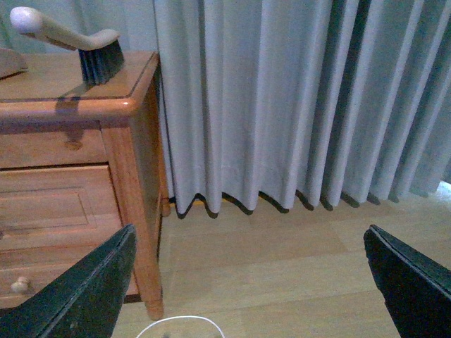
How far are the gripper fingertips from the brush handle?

I estimate 35.1 centimetres.

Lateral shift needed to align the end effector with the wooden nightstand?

My estimate is 22.6 centimetres left.

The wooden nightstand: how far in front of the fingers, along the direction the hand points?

I'd say 29.4 centimetres.

